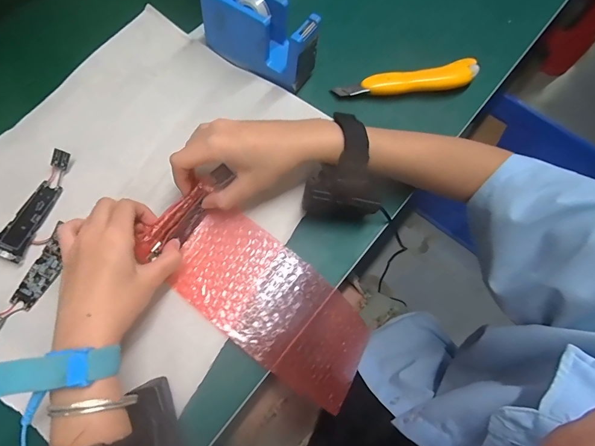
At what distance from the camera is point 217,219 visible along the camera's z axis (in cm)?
34.4

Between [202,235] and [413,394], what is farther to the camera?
[413,394]

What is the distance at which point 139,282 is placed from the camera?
0.257 metres

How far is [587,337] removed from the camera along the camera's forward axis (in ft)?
0.769

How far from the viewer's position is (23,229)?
316mm

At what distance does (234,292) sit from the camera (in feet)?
1.031

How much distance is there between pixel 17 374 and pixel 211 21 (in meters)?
0.376

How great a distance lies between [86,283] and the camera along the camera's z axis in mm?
241

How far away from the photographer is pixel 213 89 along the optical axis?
0.404 metres

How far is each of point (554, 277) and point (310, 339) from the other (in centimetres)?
19.9

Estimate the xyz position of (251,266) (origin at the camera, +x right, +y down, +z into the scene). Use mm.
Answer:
(-45, 41, 322)

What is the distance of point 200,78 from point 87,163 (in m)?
0.163

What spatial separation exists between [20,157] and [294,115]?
29.1cm

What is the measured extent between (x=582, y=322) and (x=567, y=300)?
0.016 m

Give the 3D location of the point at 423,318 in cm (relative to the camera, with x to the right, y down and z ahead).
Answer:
(18.7, 14.3, 52.4)

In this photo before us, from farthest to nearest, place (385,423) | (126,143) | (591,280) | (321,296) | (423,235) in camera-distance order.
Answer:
(423,235) > (385,423) > (126,143) > (321,296) > (591,280)

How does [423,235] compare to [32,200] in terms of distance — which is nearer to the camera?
[32,200]

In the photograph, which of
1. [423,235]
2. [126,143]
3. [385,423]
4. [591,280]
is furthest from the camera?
[423,235]

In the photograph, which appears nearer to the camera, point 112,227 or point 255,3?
point 112,227

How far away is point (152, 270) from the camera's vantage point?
269 mm

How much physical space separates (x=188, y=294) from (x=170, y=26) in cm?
33.3

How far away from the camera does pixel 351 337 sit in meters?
0.359

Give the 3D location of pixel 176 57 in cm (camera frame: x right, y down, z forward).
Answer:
(-14.8, -20.1, 40.9)
